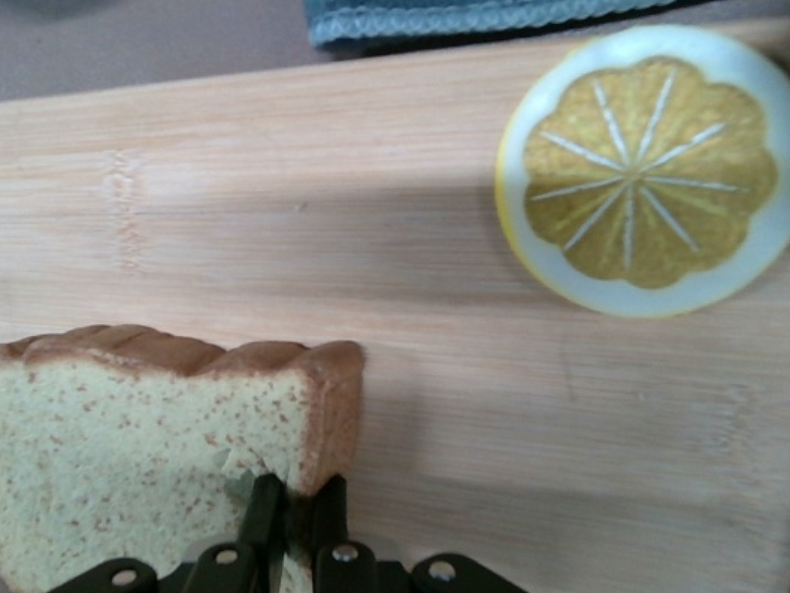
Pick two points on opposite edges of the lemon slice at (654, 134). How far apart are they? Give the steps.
Physical span ≈ 5.9 cm
Endpoints: (654, 26), (654, 315)
Span in pixels = 315 - 26 = 289 px
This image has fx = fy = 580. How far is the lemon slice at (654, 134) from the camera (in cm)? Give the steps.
Depth = focal length · physical span / span in pixels = 580 · 5.9 / 289 = 11.8 cm
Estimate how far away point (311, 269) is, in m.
0.154
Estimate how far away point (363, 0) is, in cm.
13.5
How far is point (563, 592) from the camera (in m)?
0.150
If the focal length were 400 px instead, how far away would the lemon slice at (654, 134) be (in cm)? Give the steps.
Depth = focal length · physical span / span in pixels = 400 · 5.9 / 289 = 8.2 cm
